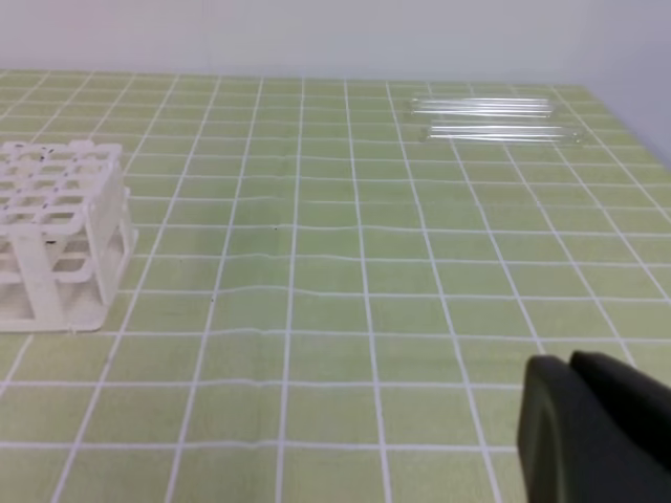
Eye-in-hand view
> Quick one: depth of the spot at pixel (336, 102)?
Roughly 68.3 centimeters.
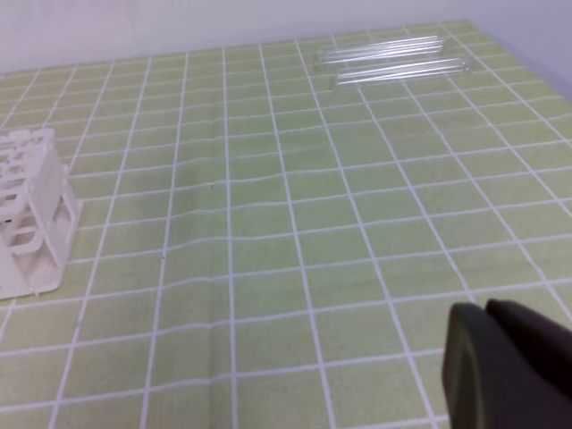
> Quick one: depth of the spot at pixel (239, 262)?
Roughly 36.8 centimeters.
